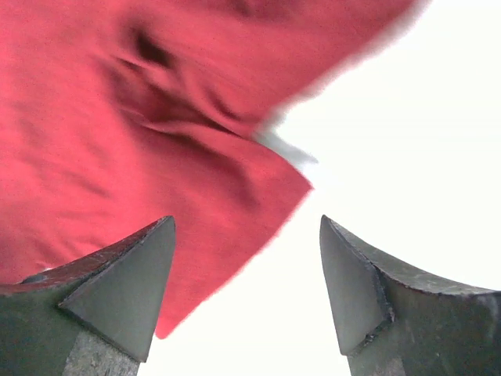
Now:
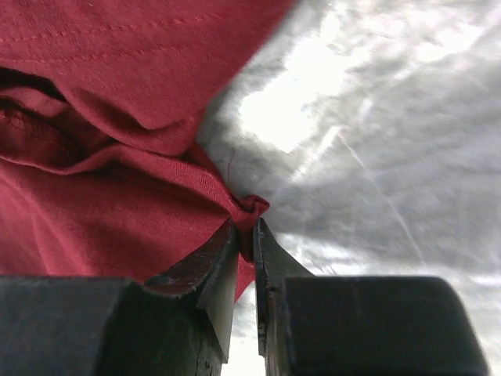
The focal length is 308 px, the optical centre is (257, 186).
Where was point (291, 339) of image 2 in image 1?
on the gripper
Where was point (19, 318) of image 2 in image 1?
on the gripper
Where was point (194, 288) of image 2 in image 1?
on the gripper
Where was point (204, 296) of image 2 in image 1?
on the gripper
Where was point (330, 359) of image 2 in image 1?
on the gripper
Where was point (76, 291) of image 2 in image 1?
on the gripper
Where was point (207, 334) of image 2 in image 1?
on the gripper
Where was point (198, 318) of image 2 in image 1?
on the gripper
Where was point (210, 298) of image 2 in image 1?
on the gripper
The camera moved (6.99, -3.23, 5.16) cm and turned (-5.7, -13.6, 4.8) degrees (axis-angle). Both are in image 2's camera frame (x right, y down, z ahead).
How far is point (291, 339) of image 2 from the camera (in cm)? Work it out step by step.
In image 1: it moves with the camera, so can't triangulate
Depth ≈ 3.1 cm
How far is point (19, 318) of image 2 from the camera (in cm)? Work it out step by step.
In image 1: it moves with the camera, so can't triangulate
Depth ≈ 3.1 cm
